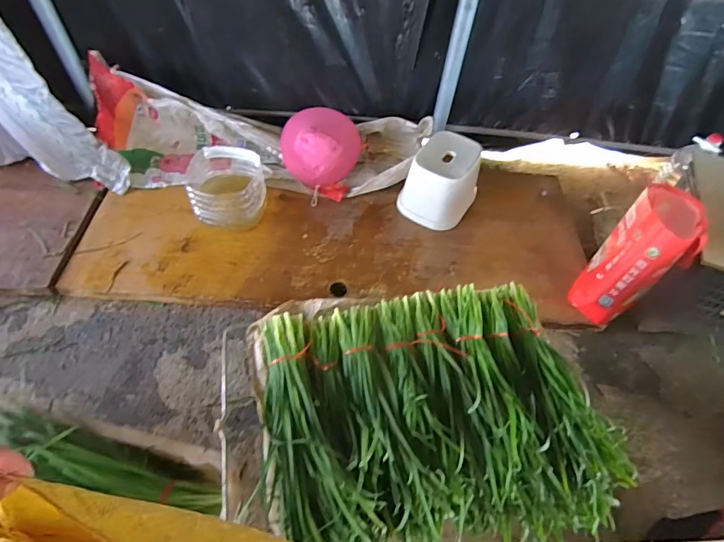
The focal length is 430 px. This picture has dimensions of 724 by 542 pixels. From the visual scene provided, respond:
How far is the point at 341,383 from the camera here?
891 millimetres

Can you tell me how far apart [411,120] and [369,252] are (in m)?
0.588

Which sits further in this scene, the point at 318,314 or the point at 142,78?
the point at 142,78

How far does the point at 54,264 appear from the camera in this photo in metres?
1.461

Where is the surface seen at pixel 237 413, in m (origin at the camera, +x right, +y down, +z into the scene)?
(-0.356, 0.408, 1.220)

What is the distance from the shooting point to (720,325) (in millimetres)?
1319

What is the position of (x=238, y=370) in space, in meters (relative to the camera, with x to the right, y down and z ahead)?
(-0.383, 0.309, 1.323)

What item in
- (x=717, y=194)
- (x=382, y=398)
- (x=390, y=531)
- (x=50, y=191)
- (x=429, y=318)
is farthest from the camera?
(x=50, y=191)

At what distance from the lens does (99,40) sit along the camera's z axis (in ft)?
4.952

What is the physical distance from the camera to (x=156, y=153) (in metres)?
1.782

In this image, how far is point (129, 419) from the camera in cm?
120.5

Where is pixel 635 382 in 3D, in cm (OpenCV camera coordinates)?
(85.5, 35.0, 133.5)

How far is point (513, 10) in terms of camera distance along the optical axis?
4.718 ft

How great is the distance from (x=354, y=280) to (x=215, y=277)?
47.2 centimetres

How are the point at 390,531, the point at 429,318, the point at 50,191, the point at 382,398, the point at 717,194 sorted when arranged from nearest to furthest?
the point at 390,531 < the point at 382,398 < the point at 429,318 < the point at 717,194 < the point at 50,191

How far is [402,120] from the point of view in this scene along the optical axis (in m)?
1.720

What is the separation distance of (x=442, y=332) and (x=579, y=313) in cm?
71.5

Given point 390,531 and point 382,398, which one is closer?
point 390,531

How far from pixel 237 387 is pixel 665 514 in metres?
1.200

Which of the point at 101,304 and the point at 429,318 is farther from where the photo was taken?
the point at 101,304

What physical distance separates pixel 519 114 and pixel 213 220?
4.106ft

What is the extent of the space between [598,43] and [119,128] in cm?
178.3

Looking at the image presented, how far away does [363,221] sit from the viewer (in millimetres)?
1615
